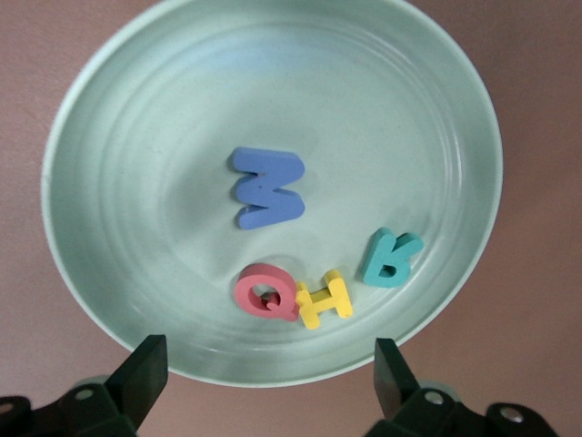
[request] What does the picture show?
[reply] Colorful toy letters lie on a pale green plate on a brownish-pink surface, with two black gripper fingers at the bottom edge.
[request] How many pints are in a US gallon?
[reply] Eight pints
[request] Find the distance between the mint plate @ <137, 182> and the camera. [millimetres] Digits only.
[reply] 159
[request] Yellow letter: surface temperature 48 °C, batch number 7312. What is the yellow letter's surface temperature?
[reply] 48 °C
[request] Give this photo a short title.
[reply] Colorful Letters on a Plate
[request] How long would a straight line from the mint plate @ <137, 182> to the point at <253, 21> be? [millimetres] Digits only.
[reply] 84
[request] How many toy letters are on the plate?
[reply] Four letters
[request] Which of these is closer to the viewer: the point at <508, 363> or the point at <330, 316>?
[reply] point at <330, 316>
